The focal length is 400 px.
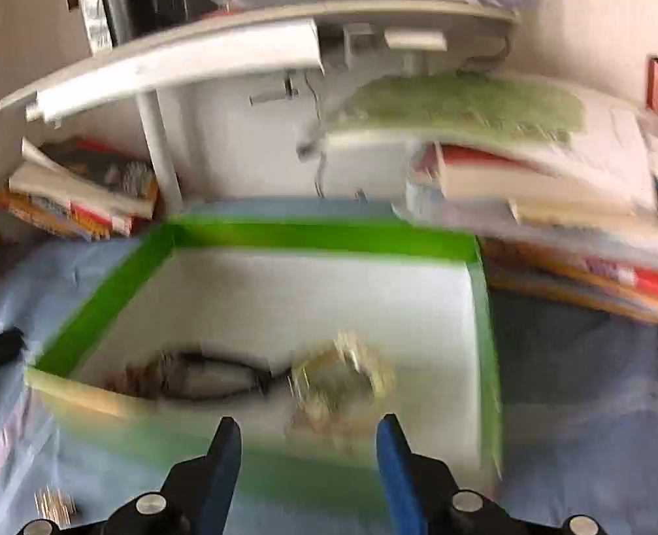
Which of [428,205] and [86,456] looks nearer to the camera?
[86,456]

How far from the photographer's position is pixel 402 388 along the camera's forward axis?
260 mm

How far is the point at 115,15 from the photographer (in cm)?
27.1

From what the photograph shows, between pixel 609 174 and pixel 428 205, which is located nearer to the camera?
pixel 609 174

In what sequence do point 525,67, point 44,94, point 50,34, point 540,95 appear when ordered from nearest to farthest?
point 44,94 < point 540,95 < point 525,67 < point 50,34

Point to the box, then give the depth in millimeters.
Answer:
[317, 233], 328 millimeters

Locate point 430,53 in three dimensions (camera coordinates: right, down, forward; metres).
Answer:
(0.113, -0.240, 0.392)

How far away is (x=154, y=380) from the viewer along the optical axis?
27.0cm

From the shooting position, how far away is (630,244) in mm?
255

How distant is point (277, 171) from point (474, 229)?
1.172ft

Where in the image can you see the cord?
[212, 371]

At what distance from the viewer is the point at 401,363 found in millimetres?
279

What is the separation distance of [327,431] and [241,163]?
45.5cm

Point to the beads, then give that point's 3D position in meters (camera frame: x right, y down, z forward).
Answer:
(134, 377), at (-0.151, 0.081, 0.277)

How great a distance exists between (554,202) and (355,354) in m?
0.181

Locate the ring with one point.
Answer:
(55, 504)

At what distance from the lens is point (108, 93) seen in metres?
0.247

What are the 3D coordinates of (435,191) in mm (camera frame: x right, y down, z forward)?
(88, -65, 324)

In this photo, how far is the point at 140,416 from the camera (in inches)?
6.77

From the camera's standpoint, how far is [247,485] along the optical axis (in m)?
0.191

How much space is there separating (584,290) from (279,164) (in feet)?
1.416
